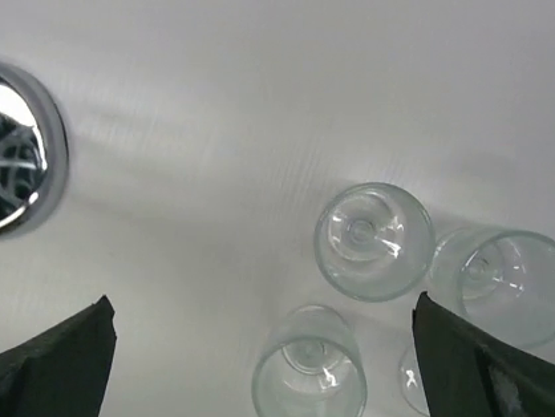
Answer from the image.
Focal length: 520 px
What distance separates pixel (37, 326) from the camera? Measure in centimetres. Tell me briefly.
I'd estimate 43.0 centimeters.
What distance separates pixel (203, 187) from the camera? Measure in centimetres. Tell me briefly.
I'd estimate 41.3 centimeters.
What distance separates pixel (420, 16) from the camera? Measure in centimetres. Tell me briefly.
I'd estimate 39.4 centimeters.
